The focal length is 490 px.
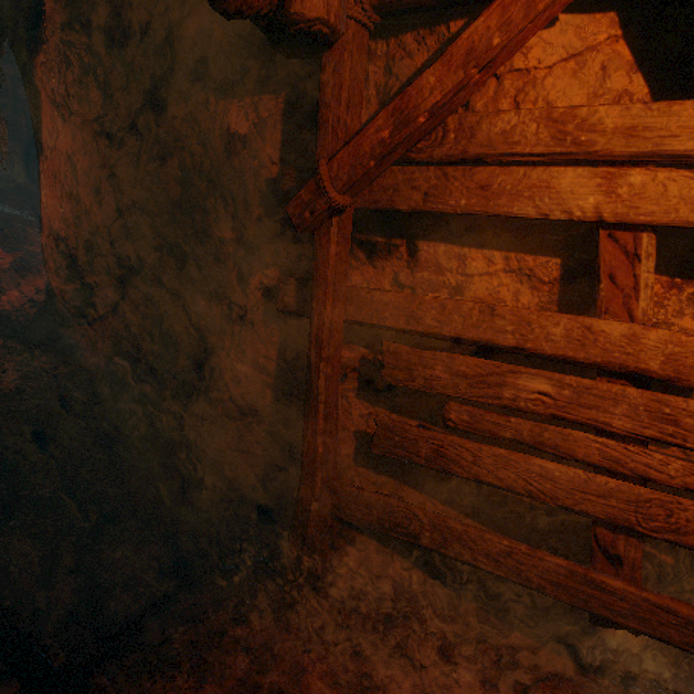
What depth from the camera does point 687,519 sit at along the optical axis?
2293 millimetres

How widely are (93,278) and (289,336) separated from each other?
282cm

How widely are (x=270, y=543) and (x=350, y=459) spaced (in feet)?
4.17

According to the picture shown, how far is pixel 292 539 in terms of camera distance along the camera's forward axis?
131 inches

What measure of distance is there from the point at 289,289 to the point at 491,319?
4.54 ft

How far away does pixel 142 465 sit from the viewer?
13.7 ft

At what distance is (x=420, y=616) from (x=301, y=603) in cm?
84

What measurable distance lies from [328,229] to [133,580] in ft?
9.51

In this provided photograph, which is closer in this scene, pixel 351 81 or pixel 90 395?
pixel 351 81

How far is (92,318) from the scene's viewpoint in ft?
18.4

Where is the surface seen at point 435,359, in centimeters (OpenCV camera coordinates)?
(52, 8, 287)

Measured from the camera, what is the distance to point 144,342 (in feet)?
16.0

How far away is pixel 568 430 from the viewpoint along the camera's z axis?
254 centimetres

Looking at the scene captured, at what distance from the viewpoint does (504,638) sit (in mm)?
3272

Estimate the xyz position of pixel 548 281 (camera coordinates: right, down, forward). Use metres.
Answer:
(1.20, -0.38, 2.90)

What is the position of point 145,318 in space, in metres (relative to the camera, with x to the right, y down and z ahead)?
(-1.97, -0.27, 4.84)

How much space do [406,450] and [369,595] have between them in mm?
1136

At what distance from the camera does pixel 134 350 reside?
4.96 m

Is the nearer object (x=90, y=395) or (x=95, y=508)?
(x=95, y=508)

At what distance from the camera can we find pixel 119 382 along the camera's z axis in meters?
5.12

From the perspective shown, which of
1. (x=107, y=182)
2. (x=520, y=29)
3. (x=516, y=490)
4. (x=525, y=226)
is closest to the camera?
(x=520, y=29)

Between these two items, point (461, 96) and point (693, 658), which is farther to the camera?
point (693, 658)

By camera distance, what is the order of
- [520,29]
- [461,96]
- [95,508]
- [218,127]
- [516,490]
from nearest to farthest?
[520,29], [461,96], [516,490], [218,127], [95,508]
